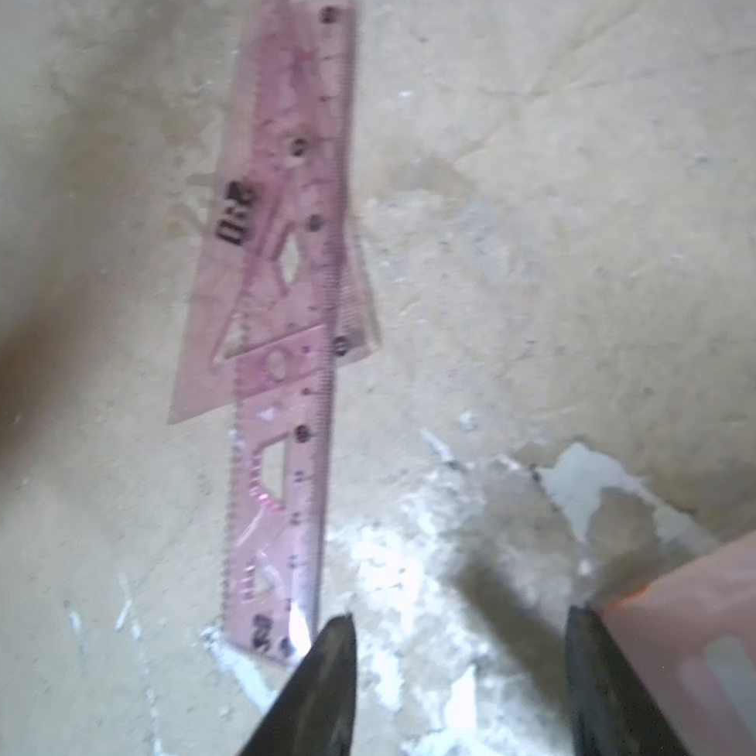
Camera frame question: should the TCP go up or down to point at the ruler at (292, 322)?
Up

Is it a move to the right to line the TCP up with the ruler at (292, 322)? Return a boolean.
False

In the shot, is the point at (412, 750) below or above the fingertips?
Below

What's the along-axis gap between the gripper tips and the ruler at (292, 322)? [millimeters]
62 millimeters

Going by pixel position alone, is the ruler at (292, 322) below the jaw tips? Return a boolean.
False

